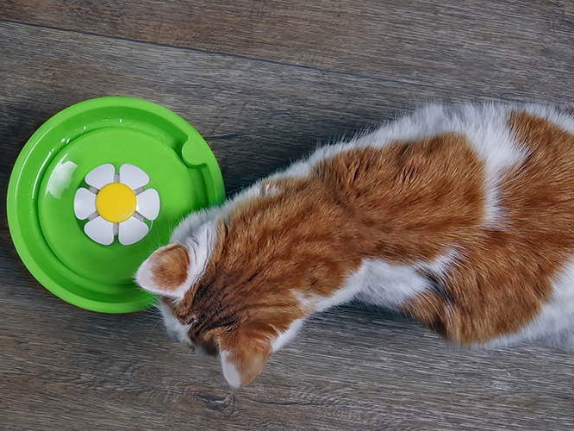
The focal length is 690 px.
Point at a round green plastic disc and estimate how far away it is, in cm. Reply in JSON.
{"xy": [106, 197], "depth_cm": 68.1}
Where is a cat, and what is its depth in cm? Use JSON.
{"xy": [501, 215], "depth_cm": 55.4}
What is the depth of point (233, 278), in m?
0.549
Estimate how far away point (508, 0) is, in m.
0.749
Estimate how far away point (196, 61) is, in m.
0.735
